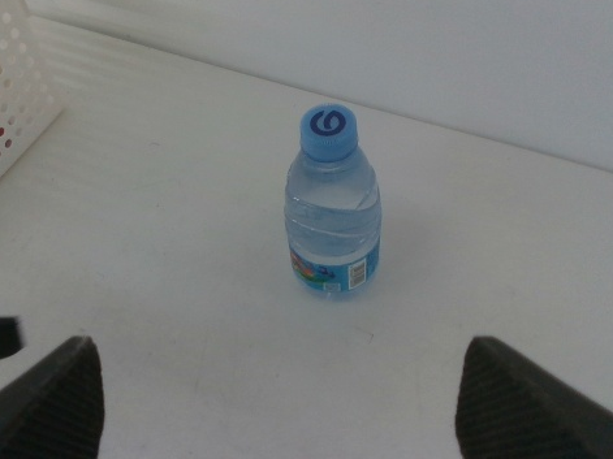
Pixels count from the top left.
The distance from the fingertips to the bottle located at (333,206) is 23.8 cm.
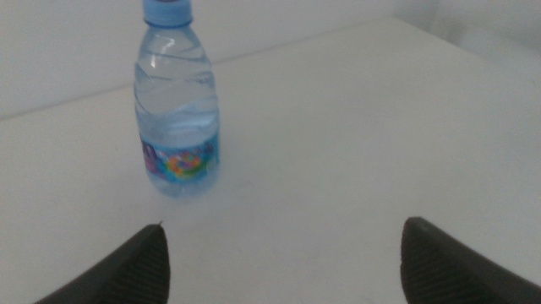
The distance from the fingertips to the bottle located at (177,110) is 18.4 cm.
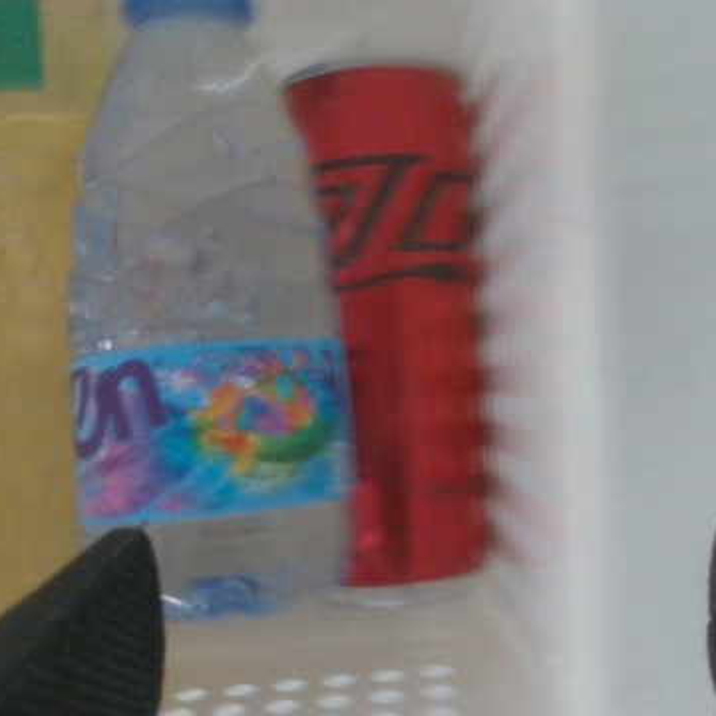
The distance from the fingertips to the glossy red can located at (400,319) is 14.3 cm.
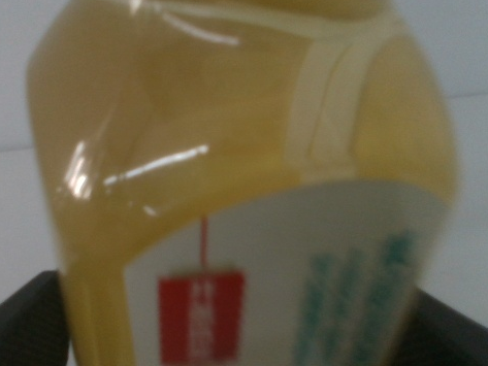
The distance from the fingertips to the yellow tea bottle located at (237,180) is 15.1 cm.
